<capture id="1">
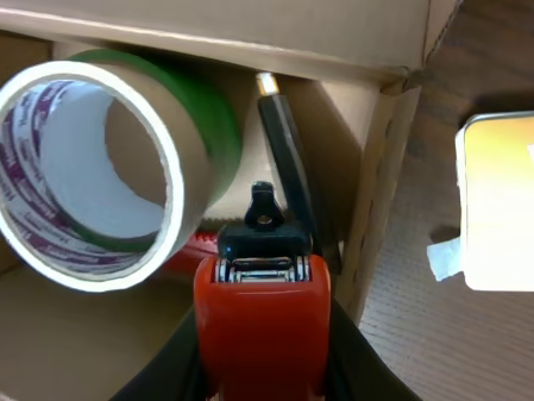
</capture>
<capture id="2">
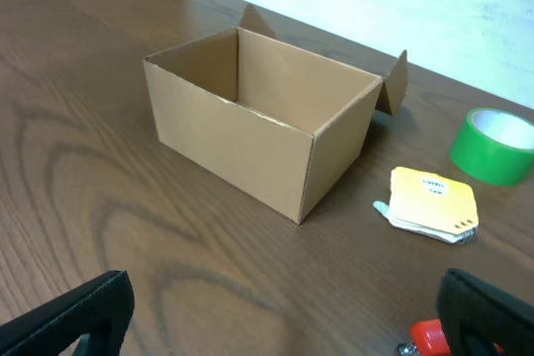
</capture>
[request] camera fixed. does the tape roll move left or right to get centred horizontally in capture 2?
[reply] Left
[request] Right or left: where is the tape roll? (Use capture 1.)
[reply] Left
